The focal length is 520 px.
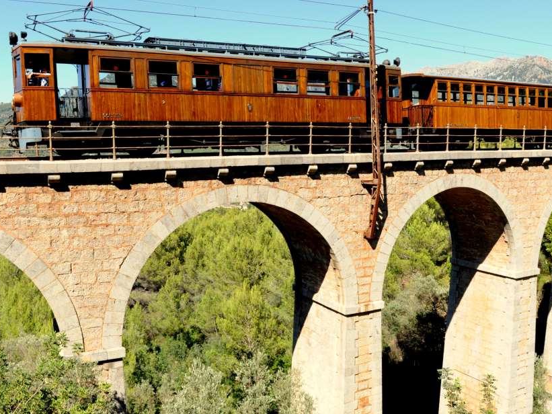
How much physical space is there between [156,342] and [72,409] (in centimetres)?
2816

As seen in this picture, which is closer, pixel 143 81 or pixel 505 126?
pixel 143 81

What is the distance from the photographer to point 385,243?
1565cm

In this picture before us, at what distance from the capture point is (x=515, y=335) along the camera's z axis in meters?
19.0

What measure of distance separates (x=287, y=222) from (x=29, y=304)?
92.7ft

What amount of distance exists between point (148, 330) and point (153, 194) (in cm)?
2867

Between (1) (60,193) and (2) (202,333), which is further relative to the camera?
(2) (202,333)

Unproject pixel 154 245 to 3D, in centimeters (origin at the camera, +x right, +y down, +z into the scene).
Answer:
(-283, 90, 1224)

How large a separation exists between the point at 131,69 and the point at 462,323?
16.0 metres

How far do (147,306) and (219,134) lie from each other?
31.0m

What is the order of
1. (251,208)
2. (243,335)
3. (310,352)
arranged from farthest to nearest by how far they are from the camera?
(251,208), (243,335), (310,352)

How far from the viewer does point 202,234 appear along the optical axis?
4665 centimetres

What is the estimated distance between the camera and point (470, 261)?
67.9 feet

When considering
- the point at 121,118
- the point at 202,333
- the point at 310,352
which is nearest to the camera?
the point at 121,118

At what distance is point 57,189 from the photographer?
36.9 feet

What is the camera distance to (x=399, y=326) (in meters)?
30.0

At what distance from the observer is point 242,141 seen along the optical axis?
16.2 metres

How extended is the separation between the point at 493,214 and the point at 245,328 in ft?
50.6

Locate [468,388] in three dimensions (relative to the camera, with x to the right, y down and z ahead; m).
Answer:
(7.78, 7.36, 20.57)

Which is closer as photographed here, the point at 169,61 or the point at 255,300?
the point at 169,61

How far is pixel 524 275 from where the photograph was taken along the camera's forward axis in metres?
18.9

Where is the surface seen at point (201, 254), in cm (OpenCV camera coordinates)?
(-607, 388, 4268)

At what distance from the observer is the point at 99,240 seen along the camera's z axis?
38.1ft
